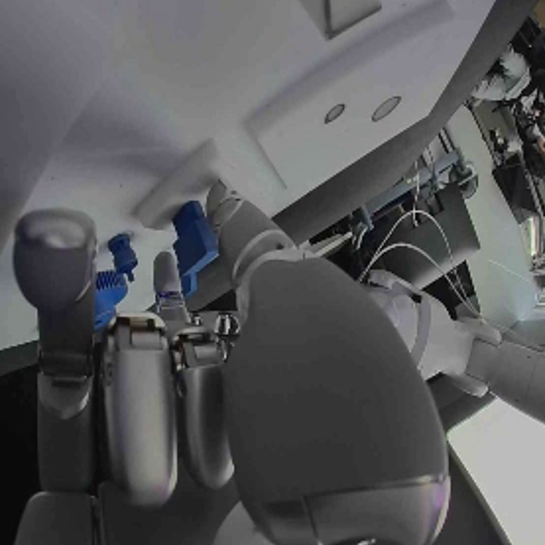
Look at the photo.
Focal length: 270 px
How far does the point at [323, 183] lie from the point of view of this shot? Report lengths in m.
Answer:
0.284m
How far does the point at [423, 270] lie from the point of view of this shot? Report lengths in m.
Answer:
1.312m
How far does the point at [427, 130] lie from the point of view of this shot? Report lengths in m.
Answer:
0.305m
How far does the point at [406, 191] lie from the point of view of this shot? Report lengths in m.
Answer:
1.320m
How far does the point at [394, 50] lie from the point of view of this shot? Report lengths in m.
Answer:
0.102m
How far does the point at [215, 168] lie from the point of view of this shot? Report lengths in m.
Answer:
0.120m
